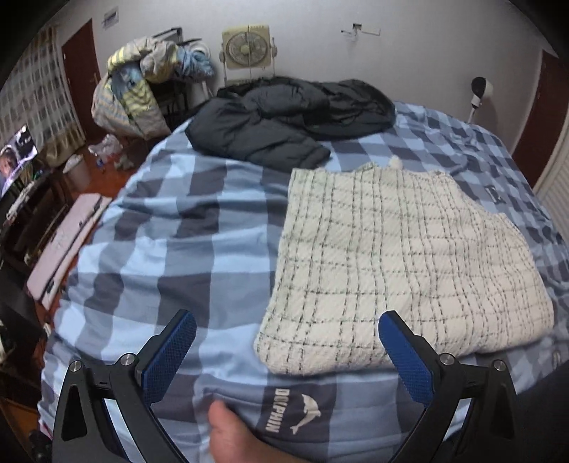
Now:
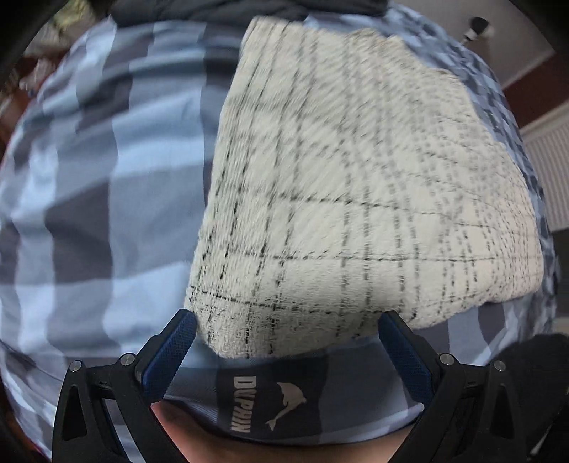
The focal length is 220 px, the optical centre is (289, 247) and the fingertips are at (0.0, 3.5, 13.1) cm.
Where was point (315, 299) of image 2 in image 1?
[325, 339]
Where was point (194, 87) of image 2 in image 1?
[261, 222]
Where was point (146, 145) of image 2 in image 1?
[233, 255]
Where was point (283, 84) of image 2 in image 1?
[313, 225]
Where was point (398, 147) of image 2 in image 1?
[387, 255]
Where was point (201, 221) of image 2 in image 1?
[268, 302]
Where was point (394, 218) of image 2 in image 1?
[375, 299]
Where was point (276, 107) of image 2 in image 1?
[309, 241]
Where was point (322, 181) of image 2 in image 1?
[333, 283]
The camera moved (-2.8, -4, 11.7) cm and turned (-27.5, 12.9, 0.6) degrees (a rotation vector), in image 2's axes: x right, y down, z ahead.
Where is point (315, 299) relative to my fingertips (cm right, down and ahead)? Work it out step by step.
Match in image 1: (325, 339)
Lens distortion: too large to triangulate
Depth ~ 11.9 cm
Right of the camera = (x - centre x) * depth / focal length = (315 - 289) * 11.9 / 220 = 1.4 cm
Down from the camera = (y - centre y) * depth / focal length = (299 - 247) * 11.9 / 220 = 2.8 cm
Offset = (right, down, depth) - fingertips = (1.4, 2.8, 11.9) - (0.0, 3.5, 13.1) = (1.4, -0.7, -1.2) cm
Between the fingers? yes
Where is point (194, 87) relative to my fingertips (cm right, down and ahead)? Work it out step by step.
Match in image 1: (261, 222)
Lens distortion: too large to triangulate
Depth ~ 15.2 cm
Right of the camera ~ -8.9 cm
Down from the camera ~ -15.1 cm
Offset = (right, down, depth) - fingertips = (-8.9, -15.1, 15.2) - (0.0, 3.5, 13.1) = (-8.9, -18.6, 2.1) cm
Between the fingers? no
